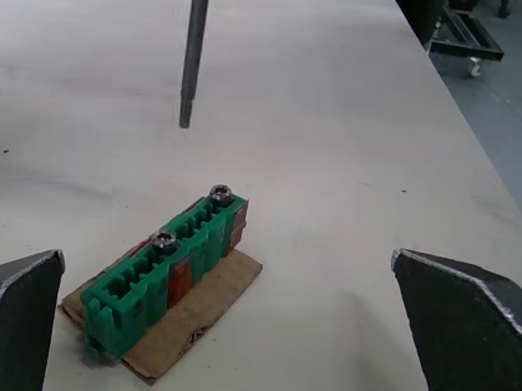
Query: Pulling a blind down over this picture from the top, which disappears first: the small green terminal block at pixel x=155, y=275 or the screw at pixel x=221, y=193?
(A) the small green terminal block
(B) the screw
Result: B
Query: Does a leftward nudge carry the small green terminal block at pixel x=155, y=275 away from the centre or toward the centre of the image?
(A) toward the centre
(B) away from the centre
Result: B
